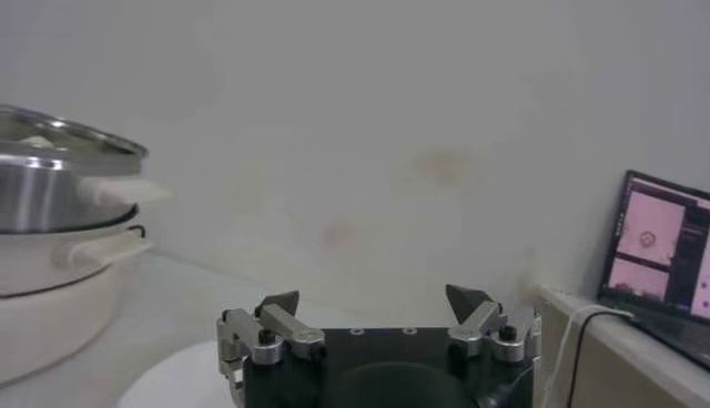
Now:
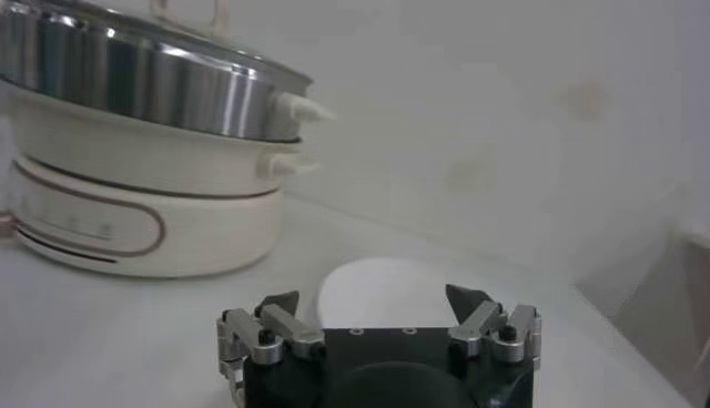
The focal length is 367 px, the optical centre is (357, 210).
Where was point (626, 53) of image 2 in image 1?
[478, 126]
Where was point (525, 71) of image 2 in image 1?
[393, 136]
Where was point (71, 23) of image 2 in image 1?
out of view
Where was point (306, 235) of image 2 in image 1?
[160, 305]
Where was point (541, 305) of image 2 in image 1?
hidden
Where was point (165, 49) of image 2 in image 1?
out of view
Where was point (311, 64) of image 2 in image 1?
[185, 118]
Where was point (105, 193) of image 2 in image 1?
out of view
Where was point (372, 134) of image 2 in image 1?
[248, 191]
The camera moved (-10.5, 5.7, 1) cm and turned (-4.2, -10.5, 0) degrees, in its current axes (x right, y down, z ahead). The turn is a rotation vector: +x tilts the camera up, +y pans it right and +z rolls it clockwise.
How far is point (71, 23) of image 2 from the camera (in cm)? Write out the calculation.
Match in image 1: out of view, so can't triangulate
Estimated depth ≈ 26.0 cm
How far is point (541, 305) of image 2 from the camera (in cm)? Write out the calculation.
Match in image 1: hidden, so can't triangulate
Estimated depth ≈ 54.0 cm
